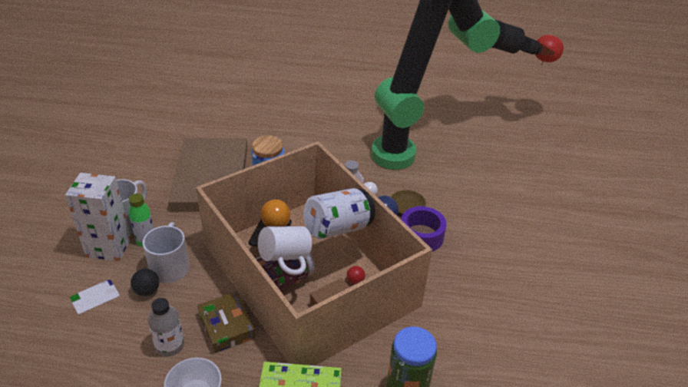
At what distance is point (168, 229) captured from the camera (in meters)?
1.362

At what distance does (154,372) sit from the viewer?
119.1 centimetres

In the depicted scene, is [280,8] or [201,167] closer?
[201,167]

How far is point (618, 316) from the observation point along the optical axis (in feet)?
4.351

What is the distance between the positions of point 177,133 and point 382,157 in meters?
0.564

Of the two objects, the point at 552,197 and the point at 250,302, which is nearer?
the point at 250,302

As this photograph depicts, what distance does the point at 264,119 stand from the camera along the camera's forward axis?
1810 mm

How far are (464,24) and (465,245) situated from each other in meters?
0.522

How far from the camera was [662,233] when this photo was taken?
1518mm

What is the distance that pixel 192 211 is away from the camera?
4.973ft

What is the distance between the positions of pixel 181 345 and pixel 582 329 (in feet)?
2.609

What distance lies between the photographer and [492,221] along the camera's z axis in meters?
1.528

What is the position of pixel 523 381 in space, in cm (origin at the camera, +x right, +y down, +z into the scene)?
(33.6, 35.2, 120.4)

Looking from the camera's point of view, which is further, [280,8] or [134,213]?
[280,8]

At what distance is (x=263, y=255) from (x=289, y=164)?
265 mm

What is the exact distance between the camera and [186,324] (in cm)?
127.5

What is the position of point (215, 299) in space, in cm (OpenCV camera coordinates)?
(-25.7, 21.2, 128.3)
